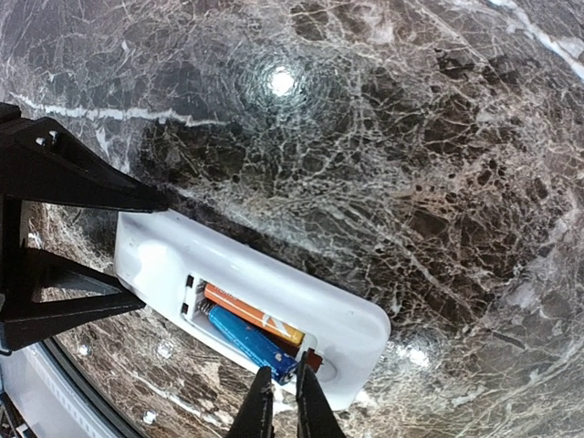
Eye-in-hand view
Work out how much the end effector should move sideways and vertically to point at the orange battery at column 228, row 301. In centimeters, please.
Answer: The end effector points straight at the orange battery at column 228, row 301 after shifting 2.1 cm left and 1.0 cm up.
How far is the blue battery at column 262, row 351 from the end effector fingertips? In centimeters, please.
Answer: The blue battery at column 262, row 351 lies roughly 1.5 cm from the fingertips.
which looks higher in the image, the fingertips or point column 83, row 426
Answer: The fingertips are higher in the image.
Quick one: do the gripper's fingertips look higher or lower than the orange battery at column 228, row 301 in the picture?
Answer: In the picture, the gripper's fingertips appear lower than the orange battery at column 228, row 301.
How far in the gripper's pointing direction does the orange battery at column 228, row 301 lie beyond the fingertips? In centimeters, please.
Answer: Moving straight along its axis, the tool tip reaches the level of the orange battery at column 228, row 301 after 2.8 cm.
